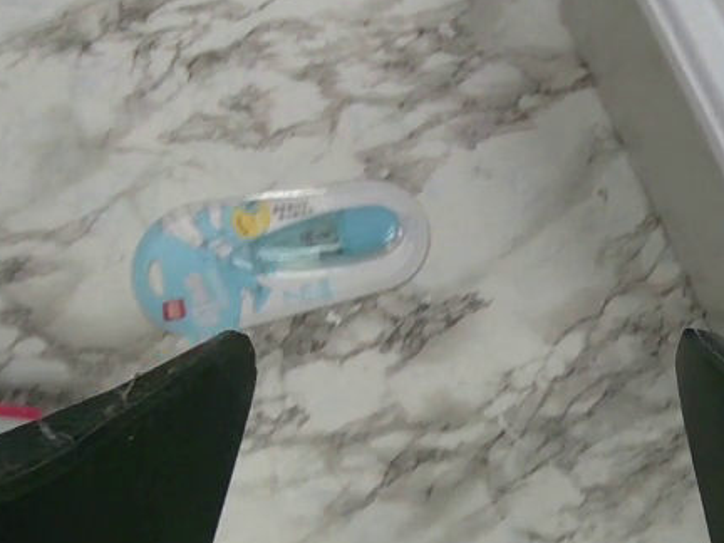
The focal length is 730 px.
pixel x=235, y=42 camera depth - 48.0 centimetres.
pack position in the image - x=284, y=252
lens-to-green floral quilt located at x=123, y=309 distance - Not in the image.
